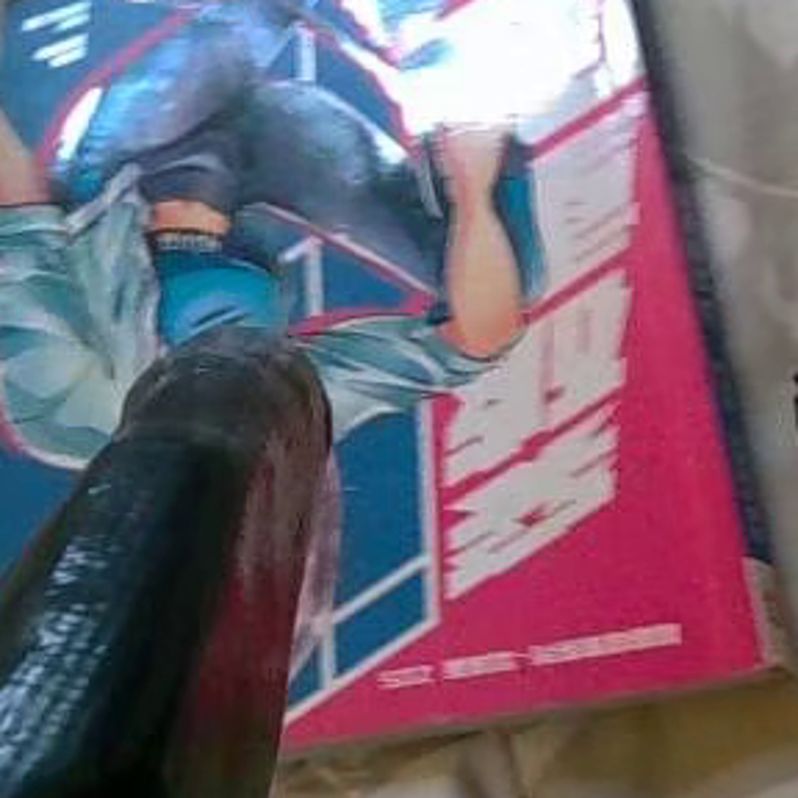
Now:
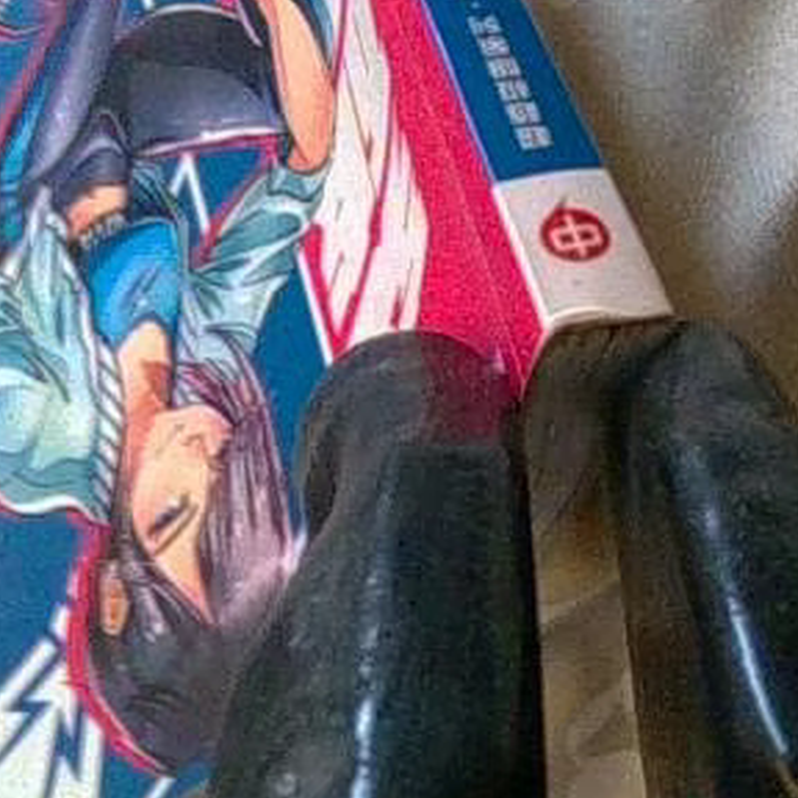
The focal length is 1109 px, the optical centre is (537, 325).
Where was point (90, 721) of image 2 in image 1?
out of view
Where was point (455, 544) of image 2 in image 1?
on the gripper
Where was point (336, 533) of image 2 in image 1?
on the gripper
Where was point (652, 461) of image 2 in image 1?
on the gripper
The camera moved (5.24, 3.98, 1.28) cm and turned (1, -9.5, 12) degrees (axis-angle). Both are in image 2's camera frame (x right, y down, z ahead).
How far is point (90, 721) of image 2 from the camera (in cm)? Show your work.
In image 1: out of view, so can't triangulate
Depth by eye ≈ 16.4 cm
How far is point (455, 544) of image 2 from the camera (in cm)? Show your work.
In image 1: it moves with the camera, so can't triangulate
Depth by eye ≈ 6.4 cm
